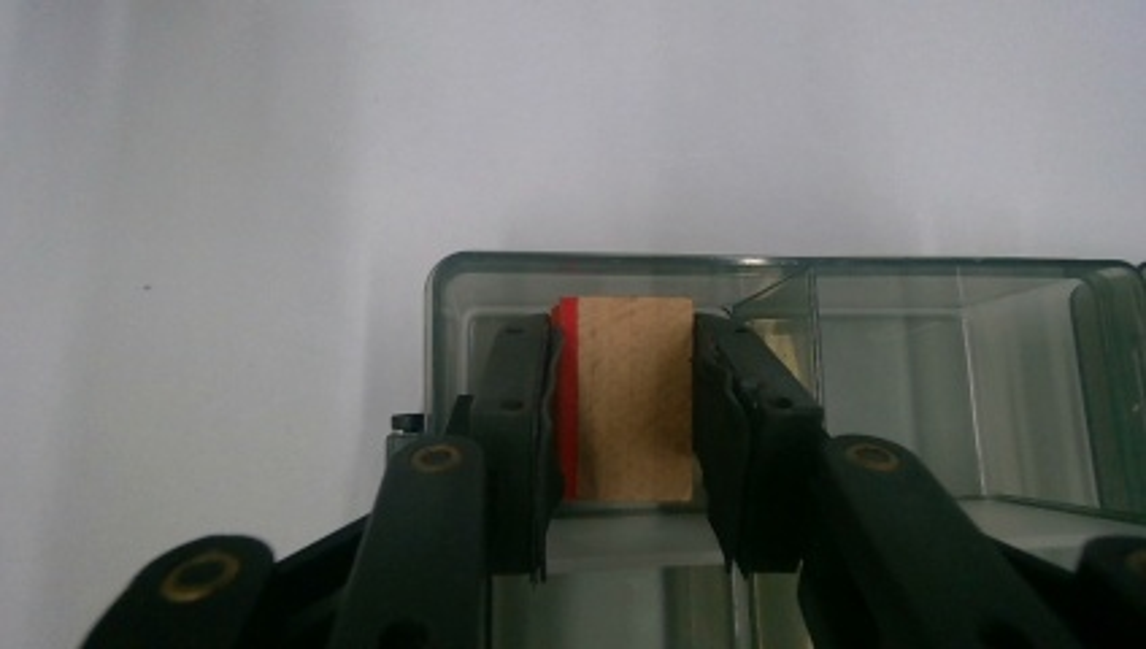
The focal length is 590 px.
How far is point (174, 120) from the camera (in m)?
0.135
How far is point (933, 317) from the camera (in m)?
0.147
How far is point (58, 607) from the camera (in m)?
0.118
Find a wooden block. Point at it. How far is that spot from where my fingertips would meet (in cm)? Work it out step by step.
Where the fingertips would meet: pixel (618, 358), depth ≈ 11.2 cm
Wooden block: pixel (631, 398), depth ≈ 8.6 cm
Forward = object depth - fingertip depth = 8.6 - 11.2 = -2.6 cm
Right of the fingertips ≈ 0.0 cm
Down from the fingertips ≈ 0.4 cm
Total distance = √(forward² + right² + down²) = √((-2.6)² + 0.0² + 0.4²) = 2.6 cm
